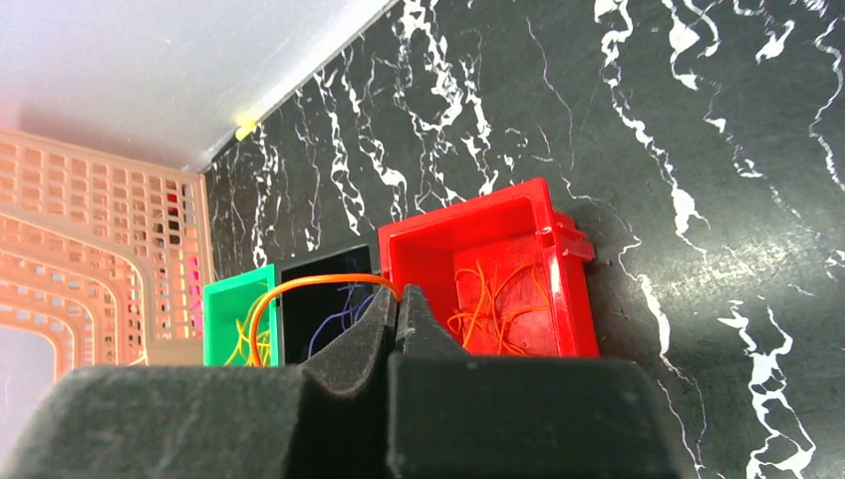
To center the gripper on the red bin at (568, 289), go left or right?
The red bin at (568, 289)? right.
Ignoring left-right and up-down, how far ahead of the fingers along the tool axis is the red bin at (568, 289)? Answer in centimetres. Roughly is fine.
Approx. 4 centimetres.
